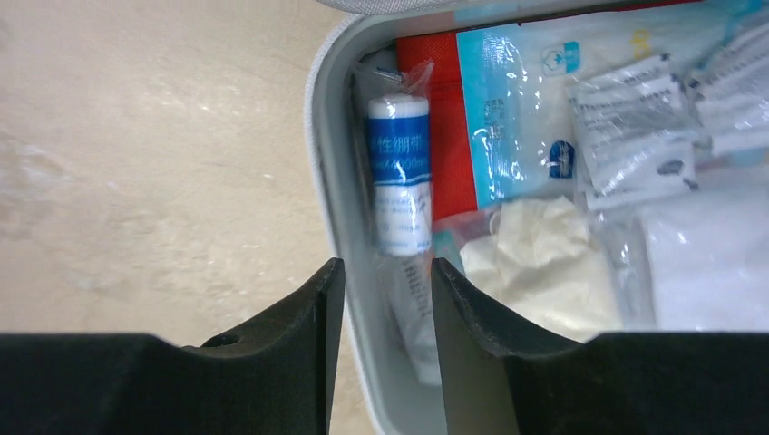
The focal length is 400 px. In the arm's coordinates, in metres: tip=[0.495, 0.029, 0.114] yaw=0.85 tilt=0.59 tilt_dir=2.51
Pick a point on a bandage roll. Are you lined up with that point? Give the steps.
Bandage roll: at (399, 140)
Where the gripper would land: (395, 220)
Gap right in the picture ≈ 0.003 m
Gap up in the picture ≈ 0.041 m
Picture right, in the arm's axes = (cos(yaw), sin(yaw)) = (cos(0.85), sin(0.85)) = (0.660, 0.751)
Picture up, in the arm's axes = (-sin(yaw), cos(yaw)) = (-0.751, 0.660)
Move = gap right × picture right + gap up × picture up = 0.003 × (0.660, 0.751) + 0.041 × (-0.751, 0.660) = (-0.029, 0.029) m
Goal = tip + move = (0.495, 0.029) + (-0.029, 0.029) = (0.466, 0.058) m
Length of the move = √((-0.029)² + 0.029²) = 0.041 m
Lined up (within 0.02 m)? 0.041 ≥ 0.02, so no
